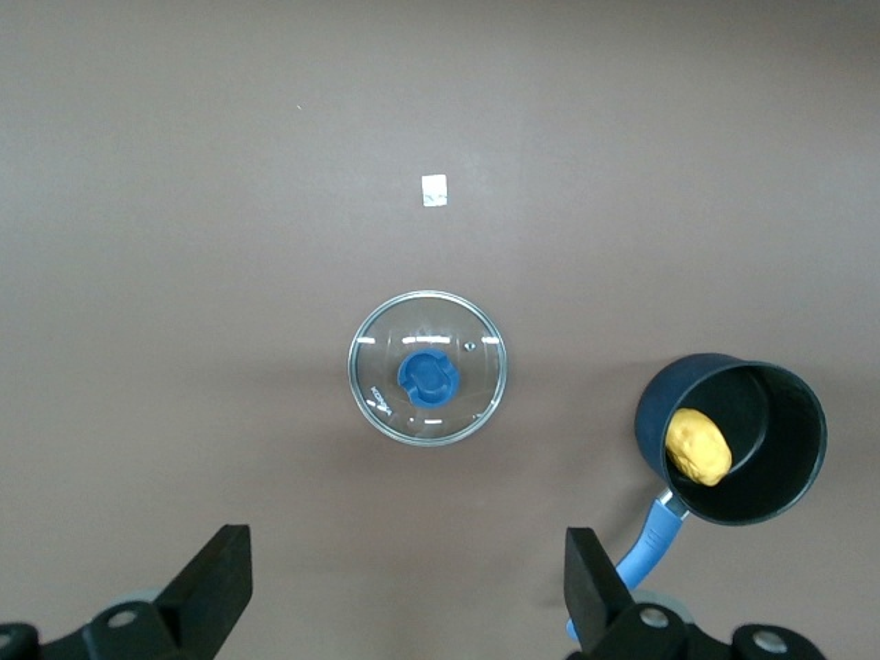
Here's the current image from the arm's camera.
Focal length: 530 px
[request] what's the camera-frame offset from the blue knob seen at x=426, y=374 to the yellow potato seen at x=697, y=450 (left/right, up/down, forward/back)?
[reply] right 28.3 centimetres, down 8.1 centimetres, forward 2.5 centimetres
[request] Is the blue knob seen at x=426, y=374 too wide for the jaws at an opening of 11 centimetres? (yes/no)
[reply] no
